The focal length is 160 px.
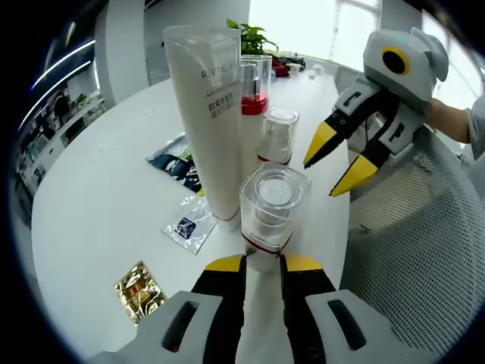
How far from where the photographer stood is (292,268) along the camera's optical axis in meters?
0.08

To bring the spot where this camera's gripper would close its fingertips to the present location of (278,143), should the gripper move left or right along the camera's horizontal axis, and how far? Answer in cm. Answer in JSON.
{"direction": "right", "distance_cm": 1.8}

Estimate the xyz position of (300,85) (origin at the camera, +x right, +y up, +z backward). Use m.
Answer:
(0.209, 0.505, -0.665)

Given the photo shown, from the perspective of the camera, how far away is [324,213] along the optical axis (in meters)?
0.20

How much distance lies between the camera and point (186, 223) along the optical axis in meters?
0.18

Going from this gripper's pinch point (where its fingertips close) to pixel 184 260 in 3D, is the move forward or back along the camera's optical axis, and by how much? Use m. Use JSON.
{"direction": "forward", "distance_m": 0.027}

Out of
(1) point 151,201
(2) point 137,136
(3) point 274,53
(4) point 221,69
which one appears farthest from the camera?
(3) point 274,53

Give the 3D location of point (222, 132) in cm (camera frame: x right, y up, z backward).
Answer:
(-2.1, 3.2, -8.9)

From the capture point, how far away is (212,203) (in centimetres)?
13.2

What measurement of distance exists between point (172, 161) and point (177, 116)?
0.21m

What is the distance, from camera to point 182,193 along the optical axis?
209 millimetres

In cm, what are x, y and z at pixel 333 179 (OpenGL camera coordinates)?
(12.3, 1.2, -24.3)

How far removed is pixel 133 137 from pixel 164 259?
0.34 m

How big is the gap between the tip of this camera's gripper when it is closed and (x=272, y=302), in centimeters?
6.7

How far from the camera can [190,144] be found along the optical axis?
84 millimetres

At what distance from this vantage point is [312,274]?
0.246 ft

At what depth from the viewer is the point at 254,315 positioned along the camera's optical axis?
119 mm

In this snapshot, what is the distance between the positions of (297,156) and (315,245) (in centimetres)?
15.9

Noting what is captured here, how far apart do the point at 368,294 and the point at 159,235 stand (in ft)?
0.87

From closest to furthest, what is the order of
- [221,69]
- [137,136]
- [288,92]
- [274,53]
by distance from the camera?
[221,69]
[137,136]
[288,92]
[274,53]

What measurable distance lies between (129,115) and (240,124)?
0.62 metres

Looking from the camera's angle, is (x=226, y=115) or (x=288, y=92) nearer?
(x=226, y=115)

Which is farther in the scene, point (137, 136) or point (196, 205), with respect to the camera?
point (137, 136)

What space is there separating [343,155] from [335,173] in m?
0.07

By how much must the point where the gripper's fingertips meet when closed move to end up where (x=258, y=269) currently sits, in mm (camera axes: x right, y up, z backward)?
(3, -31, -19)

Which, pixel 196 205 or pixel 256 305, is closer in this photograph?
pixel 256 305

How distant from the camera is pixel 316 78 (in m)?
0.90
